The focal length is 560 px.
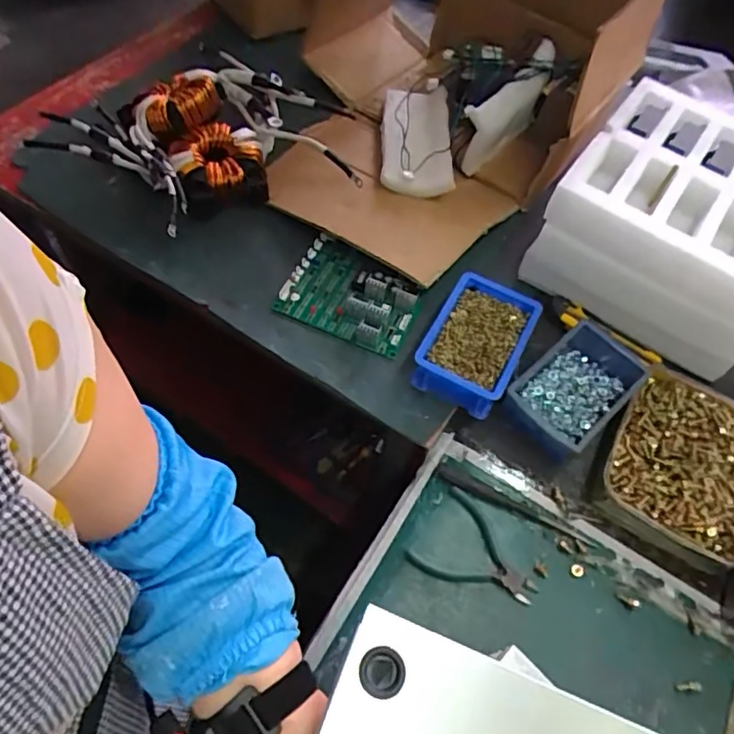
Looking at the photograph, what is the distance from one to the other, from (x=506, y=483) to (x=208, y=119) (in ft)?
1.977

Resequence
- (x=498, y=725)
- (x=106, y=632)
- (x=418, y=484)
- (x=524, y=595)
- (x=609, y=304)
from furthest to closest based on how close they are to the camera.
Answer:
(x=609, y=304) → (x=418, y=484) → (x=524, y=595) → (x=498, y=725) → (x=106, y=632)

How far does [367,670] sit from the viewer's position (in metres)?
0.356

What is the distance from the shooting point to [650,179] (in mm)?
644

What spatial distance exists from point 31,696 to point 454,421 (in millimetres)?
443

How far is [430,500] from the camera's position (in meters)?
0.556

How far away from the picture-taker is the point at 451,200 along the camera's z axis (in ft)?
2.462

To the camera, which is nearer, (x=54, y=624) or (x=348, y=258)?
(x=54, y=624)

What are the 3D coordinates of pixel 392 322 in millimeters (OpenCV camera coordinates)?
(30, -52, 660)

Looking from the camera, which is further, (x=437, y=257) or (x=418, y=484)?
(x=437, y=257)

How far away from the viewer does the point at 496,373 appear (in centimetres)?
59.9

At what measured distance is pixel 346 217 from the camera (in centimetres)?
73.7

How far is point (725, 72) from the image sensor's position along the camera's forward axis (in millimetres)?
1570

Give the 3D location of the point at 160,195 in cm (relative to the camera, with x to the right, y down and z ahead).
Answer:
(-25.9, -21.5, 69.9)

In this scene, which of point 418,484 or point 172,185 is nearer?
point 418,484

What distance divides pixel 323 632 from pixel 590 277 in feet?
1.538

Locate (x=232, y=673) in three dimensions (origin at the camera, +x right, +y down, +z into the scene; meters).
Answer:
(-0.086, 0.195, 0.355)

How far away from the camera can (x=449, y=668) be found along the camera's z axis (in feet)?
1.179

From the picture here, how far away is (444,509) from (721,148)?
0.539 m

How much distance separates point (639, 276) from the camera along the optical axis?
0.592m

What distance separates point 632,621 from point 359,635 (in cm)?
30.1

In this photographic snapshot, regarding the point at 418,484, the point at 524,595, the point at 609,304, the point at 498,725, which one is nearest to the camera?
the point at 498,725

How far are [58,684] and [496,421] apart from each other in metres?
0.466
